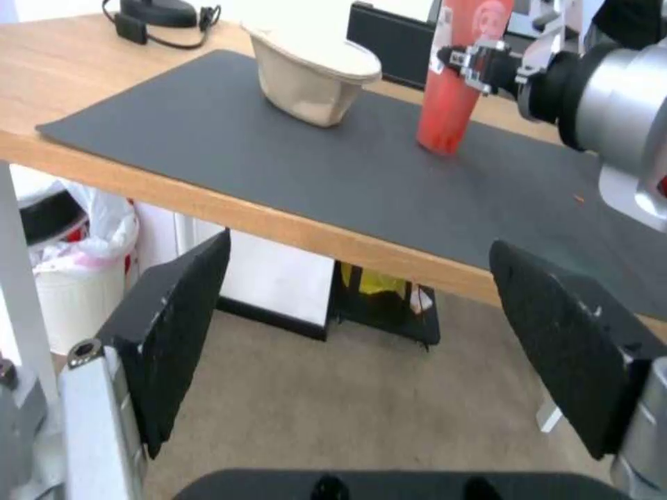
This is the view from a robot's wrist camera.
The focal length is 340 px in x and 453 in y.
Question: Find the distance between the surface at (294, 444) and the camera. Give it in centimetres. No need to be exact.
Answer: 98cm.

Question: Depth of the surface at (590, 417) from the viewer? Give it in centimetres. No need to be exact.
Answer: 8cm.

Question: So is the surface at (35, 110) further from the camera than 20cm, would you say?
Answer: Yes.

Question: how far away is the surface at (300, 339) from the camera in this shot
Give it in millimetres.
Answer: 1244mm.

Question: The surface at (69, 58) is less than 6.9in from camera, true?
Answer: No.

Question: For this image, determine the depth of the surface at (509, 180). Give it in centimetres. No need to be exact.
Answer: 43cm.

